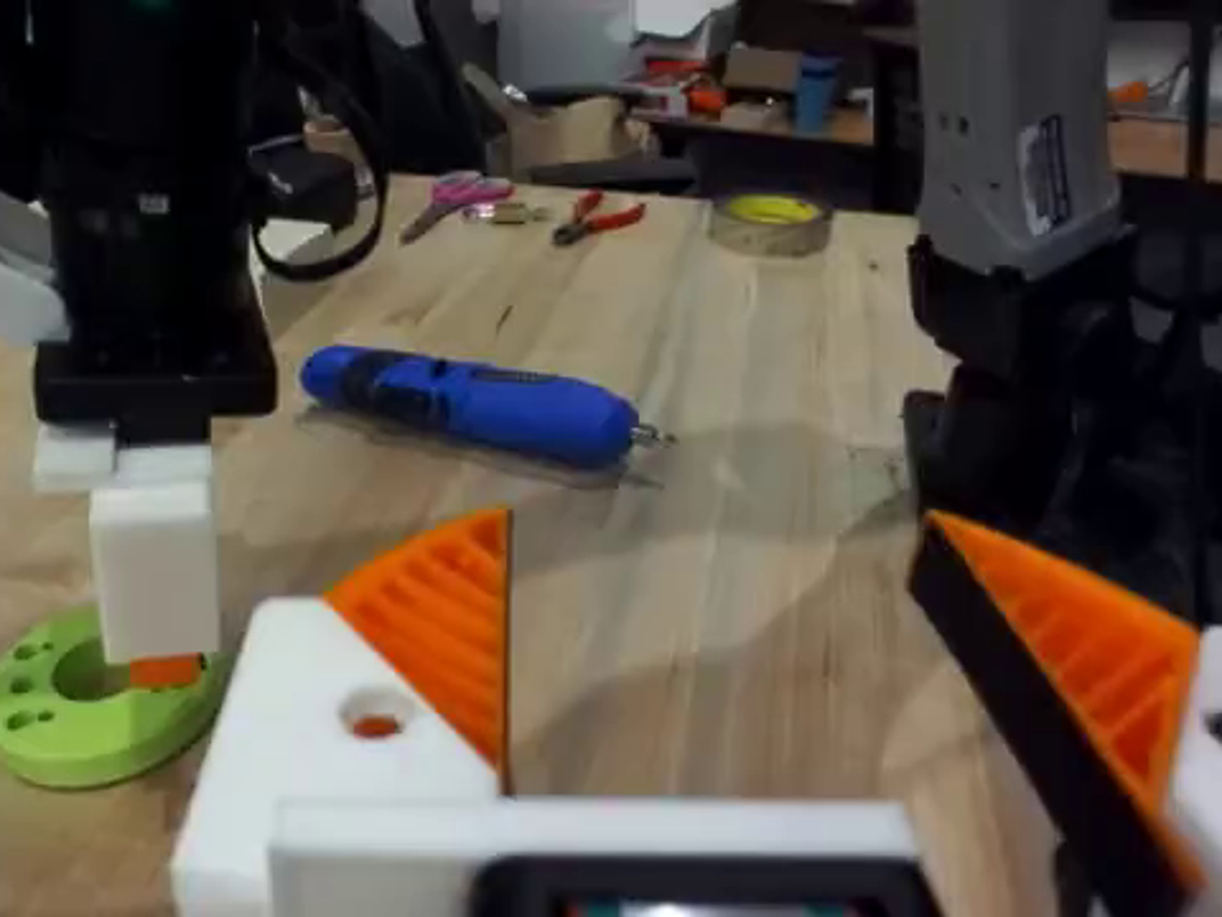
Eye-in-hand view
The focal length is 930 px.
For a 2.8 inches opening, is the blue screwdriver at (538, 416) narrow enough?
Yes
Whats the length of the blue screwdriver at (538, 416)
Answer in inches. Round it.
Approx. 9 inches
Compare the depth of the yellow tape roll at (765, 225) and the blue screwdriver at (538, 416); which is closer to the camera?
The blue screwdriver
Please compute the straight-line distance between the blue screwdriver at (538, 416) and the yellow tape roll at (765, 225). Answer in inches. Round it.
Approx. 16 inches
